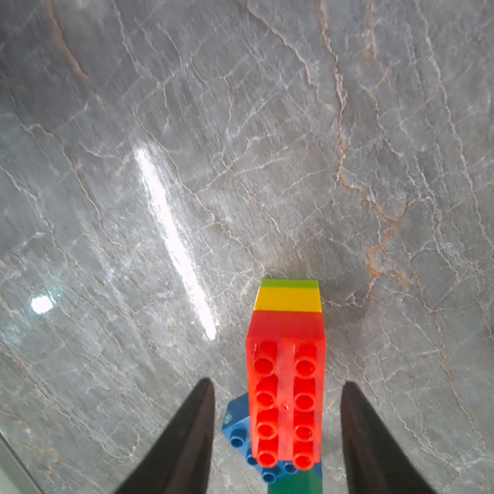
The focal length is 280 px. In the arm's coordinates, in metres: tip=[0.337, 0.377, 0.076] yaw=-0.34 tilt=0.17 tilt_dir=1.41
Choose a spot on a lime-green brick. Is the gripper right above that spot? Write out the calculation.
Lime-green brick: pixel (276, 283)
Where the gripper would land: (277, 363)
Offset right in the picture ≈ -0.001 m
Offset up in the picture ≈ 0.012 m
Picture right, in the arm's axes = (cos(yaw), sin(yaw)) = (cos(-0.34), sin(-0.34)) = (0.943, -0.333)
Picture up, in the arm's axes = (-sin(yaw), cos(yaw)) = (0.333, 0.943)
Move = offset right × picture right + offset up × picture up = -0.001 × (0.943, -0.333) + 0.012 × (0.333, 0.943) = (0.003, 0.012) m
Goal = tip + move = (0.337, 0.377) + (0.003, 0.012) = (0.340, 0.389) m
Length of the move = √(0.003² + 0.012²) = 0.012 m
Lined up (within 0.02 m)? 0.012 < 0.02, so yes
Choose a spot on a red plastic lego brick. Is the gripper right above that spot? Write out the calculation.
Red plastic lego brick: pixel (285, 342)
Where the gripper would land: (277, 363)
Offset right in the picture ≈ 0.003 m
Offset up in the picture ≈ 0.009 m
Picture right, in the arm's axes = (cos(yaw), sin(yaw)) = (cos(-0.34), sin(-0.34)) = (0.943, -0.333)
Picture up, in the arm's axes = (-sin(yaw), cos(yaw)) = (0.333, 0.943)
Move = offset right × picture right + offset up × picture up = 0.003 × (0.943, -0.333) + 0.009 × (0.333, 0.943) = (0.006, 0.007) m
Goal = tip + move = (0.337, 0.377) + (0.006, 0.007) = (0.343, 0.384) m
Length of the move = √(0.006² + 0.007²) = 0.009 m
Lined up (within 0.02 m)? 0.009 < 0.02, so yes
